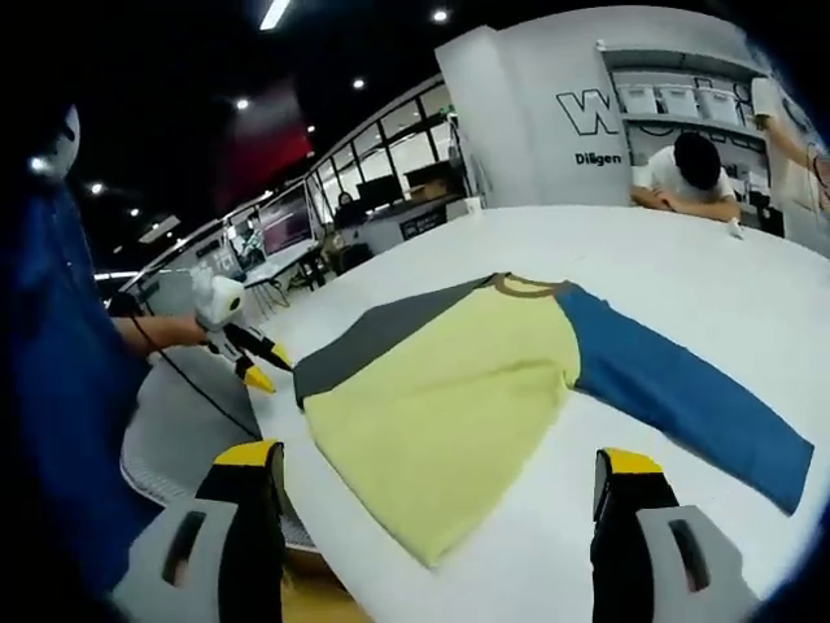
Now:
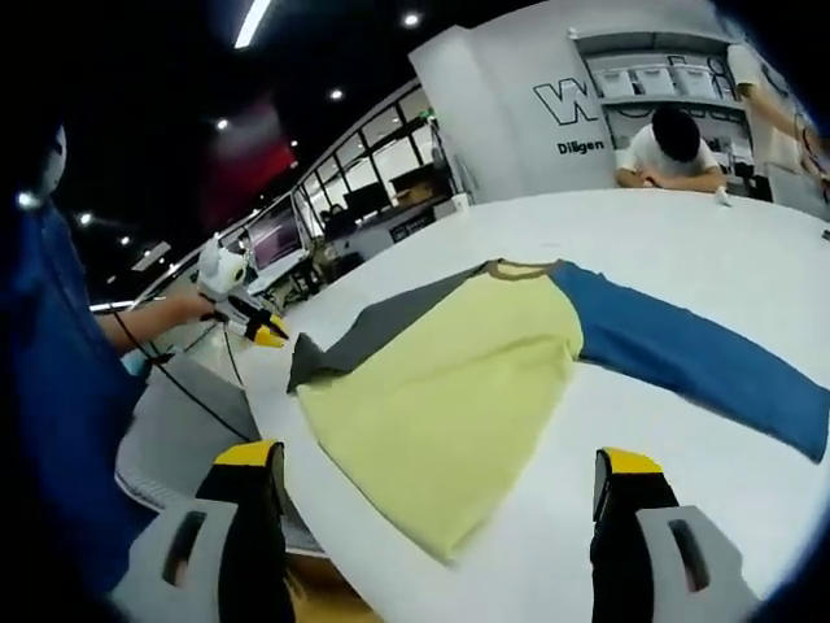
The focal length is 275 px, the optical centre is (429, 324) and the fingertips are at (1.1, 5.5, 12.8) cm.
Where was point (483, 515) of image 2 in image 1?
[469, 528]
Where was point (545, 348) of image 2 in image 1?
[542, 373]
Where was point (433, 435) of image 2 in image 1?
[428, 447]
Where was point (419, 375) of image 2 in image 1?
[418, 386]
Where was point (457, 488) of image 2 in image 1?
[447, 500]
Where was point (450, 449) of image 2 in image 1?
[443, 463]
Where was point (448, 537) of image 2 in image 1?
[435, 545]
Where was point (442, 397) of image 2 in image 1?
[439, 411]
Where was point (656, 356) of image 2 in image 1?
[648, 392]
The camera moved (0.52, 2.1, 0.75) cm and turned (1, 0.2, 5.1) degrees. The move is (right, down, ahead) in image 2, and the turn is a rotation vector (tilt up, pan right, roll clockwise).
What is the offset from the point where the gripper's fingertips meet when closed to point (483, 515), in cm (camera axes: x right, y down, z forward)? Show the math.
Match in image 1: (469, 528)
Lens distortion: too large to triangulate
Depth ~ 14.9 cm
Right of the camera ~ 3.6 cm
Down from the camera ~ 12.8 cm
From the fingertips = (right, down, depth) - fingertips = (3.6, 12.8, 14.9) - (1.1, 5.5, 12.8) = (2.5, 7.3, 2.1) cm
Would closing now pinch that exact spot? no
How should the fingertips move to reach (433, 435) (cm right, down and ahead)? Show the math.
Match in image 1: (428, 447)
Lens distortion: too large to triangulate
Depth ~ 22.6 cm
Right of the camera ~ 0.3 cm
Down from the camera ~ 9.7 cm
From the fingertips = (right, down, depth) - fingertips = (0.3, 9.7, 22.6) - (1.1, 5.5, 12.8) = (-0.8, 4.2, 9.8) cm
Would closing now pinch that exact spot? no
